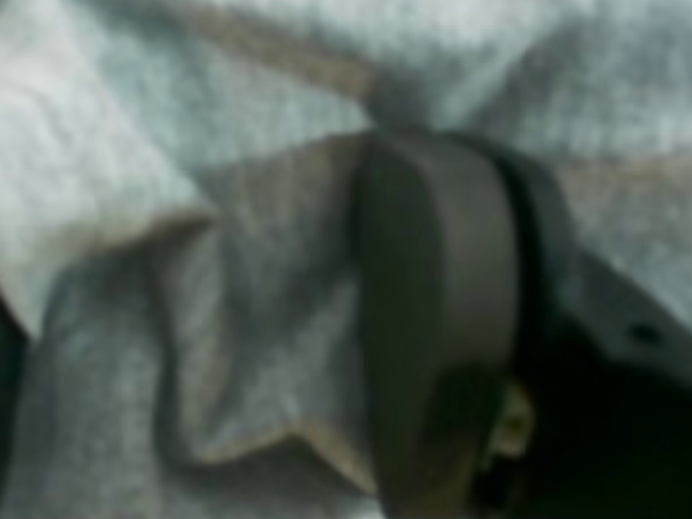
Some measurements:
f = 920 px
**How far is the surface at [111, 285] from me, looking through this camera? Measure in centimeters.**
Around 11.1 centimeters.

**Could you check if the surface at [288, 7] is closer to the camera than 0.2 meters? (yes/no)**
yes

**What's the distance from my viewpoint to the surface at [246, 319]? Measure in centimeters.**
About 11.0 centimeters from the camera.

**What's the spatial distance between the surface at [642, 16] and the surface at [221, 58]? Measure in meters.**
About 0.050 meters.

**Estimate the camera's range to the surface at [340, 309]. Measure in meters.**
I'd say 0.110 meters.

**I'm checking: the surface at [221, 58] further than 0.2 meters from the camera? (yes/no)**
no

